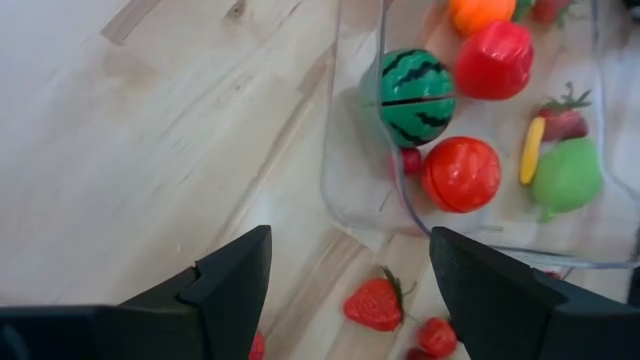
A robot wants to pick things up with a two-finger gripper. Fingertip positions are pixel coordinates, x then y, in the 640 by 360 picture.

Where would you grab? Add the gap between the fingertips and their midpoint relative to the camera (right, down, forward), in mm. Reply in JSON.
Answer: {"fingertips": [[351, 338], [381, 256]], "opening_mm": 57, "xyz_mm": [30, 76, 216]}

